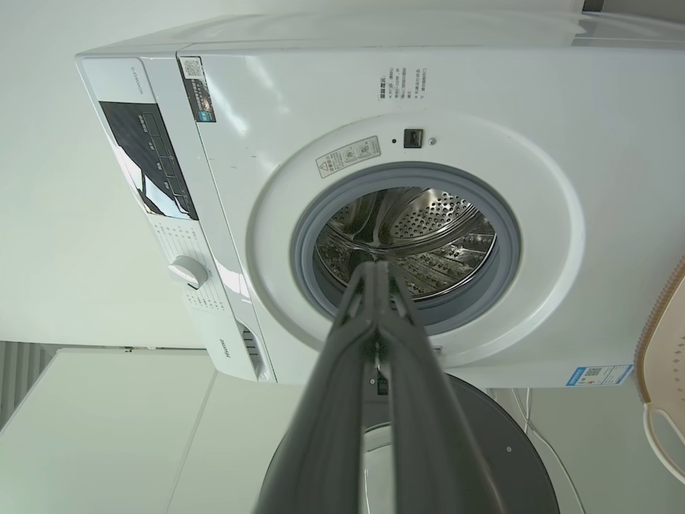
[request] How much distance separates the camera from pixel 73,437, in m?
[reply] Approximately 1.474 metres
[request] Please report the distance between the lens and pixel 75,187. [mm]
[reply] Approximately 1223 millimetres
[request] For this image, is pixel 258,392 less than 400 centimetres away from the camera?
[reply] Yes
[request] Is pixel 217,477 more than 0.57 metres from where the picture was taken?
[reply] Yes
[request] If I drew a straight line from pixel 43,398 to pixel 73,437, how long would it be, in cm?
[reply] Approximately 32.3 centimetres
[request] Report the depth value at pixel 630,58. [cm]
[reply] Approximately 31.9 centimetres
